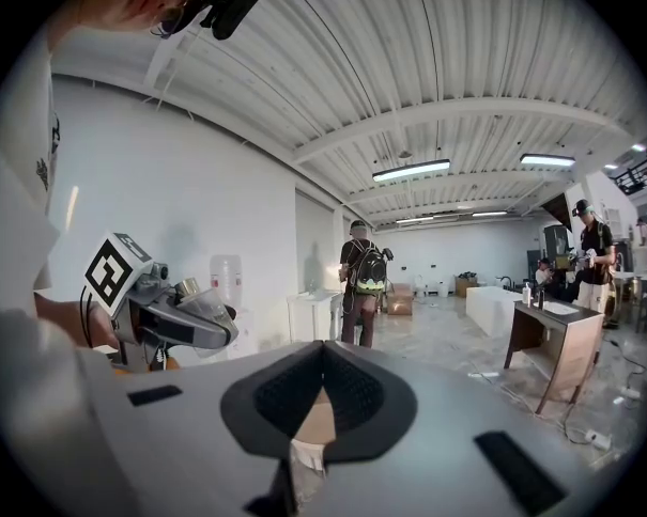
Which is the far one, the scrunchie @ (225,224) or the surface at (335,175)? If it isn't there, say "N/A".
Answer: N/A
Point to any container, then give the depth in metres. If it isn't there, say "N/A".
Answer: (201,302), 0.16 m
